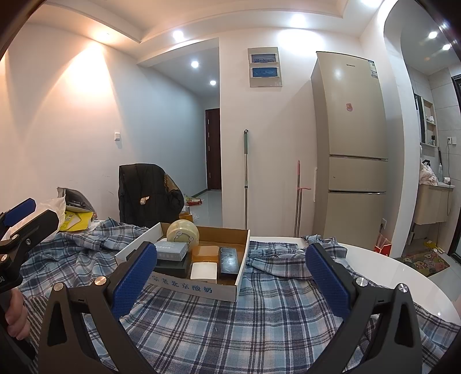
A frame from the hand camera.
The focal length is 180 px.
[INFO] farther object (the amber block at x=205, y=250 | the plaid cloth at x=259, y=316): the amber block
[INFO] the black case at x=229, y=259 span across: 3.4 cm
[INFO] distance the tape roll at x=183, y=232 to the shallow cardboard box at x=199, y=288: 13.6 cm
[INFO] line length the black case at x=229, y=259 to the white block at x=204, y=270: 5.2 cm
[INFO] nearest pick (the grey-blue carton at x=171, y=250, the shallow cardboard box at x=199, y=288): the shallow cardboard box
